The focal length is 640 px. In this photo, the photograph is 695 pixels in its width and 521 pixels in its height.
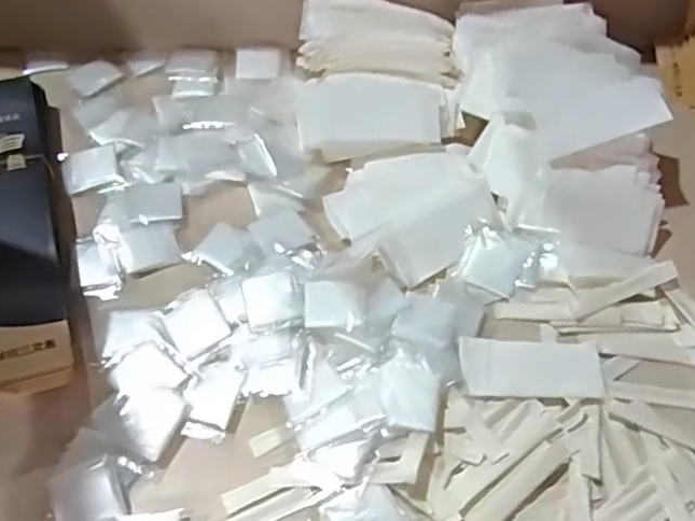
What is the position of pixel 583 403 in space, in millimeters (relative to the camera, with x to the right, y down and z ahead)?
(160, 96, 426)

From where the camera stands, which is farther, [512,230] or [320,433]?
[512,230]

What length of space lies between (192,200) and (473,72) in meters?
0.254

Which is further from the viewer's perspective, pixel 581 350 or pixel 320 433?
pixel 581 350

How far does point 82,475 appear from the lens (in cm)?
39.3

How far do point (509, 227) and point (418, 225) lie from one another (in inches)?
2.77

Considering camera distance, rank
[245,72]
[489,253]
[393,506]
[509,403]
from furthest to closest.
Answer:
[245,72], [489,253], [509,403], [393,506]

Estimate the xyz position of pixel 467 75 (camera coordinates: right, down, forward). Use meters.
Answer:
(0.100, -0.155, 0.530)

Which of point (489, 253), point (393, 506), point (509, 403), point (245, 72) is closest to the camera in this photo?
point (393, 506)

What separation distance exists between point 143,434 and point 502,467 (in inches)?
8.94

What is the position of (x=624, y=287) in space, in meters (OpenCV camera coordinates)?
(0.206, 0.020, 0.469)

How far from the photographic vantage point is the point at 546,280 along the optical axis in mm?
475

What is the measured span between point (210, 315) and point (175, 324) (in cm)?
2.5

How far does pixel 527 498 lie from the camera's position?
1.275 ft

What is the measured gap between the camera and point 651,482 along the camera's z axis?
0.400 metres

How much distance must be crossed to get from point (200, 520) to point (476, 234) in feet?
0.908

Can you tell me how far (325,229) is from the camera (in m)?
0.501

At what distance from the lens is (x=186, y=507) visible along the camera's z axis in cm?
38.6

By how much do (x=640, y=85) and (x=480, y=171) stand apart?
0.136m

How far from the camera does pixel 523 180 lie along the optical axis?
48.6 centimetres

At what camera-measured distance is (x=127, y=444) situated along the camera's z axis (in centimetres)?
40.4

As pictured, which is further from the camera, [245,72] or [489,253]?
[245,72]

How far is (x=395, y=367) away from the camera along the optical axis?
425 mm
